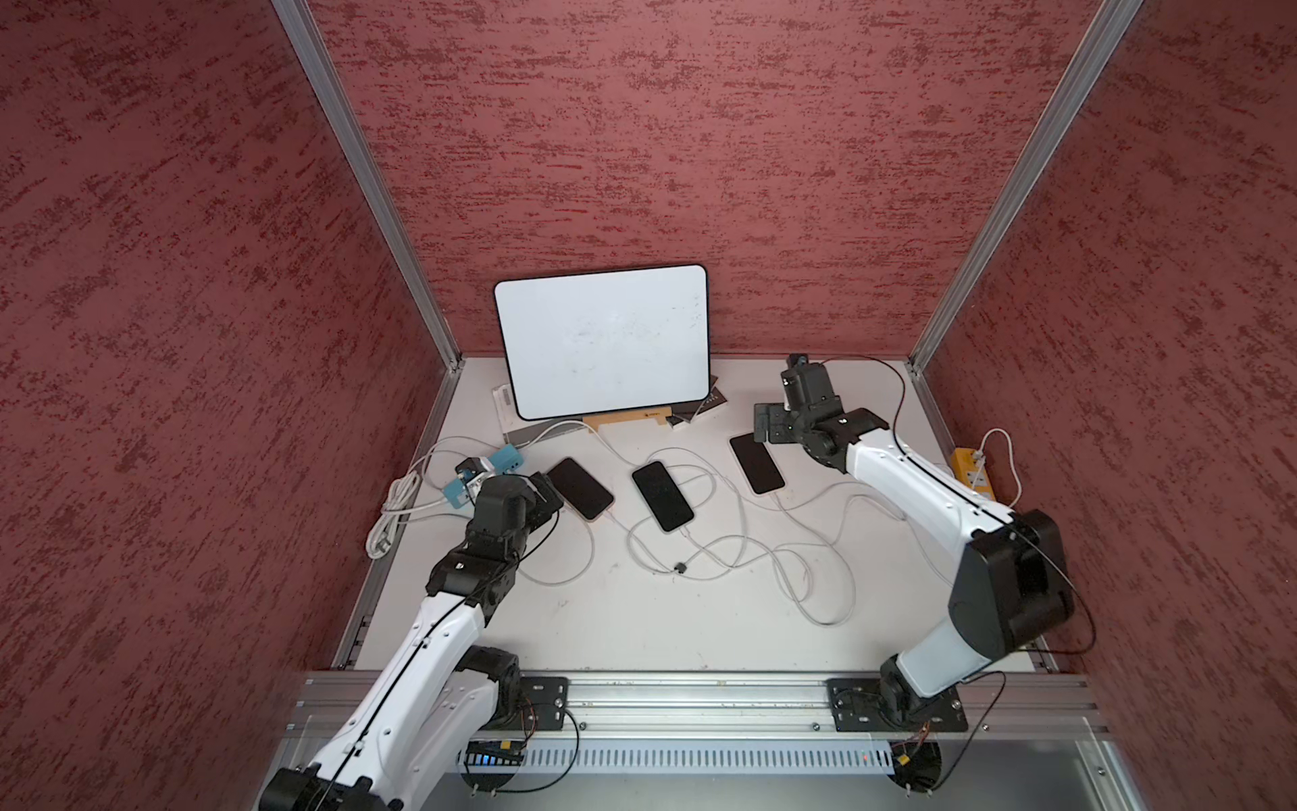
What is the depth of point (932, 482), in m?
0.53
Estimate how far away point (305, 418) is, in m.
0.77
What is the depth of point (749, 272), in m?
1.08
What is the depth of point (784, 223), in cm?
98.3
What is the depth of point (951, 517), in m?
0.49
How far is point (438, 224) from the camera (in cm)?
99.5
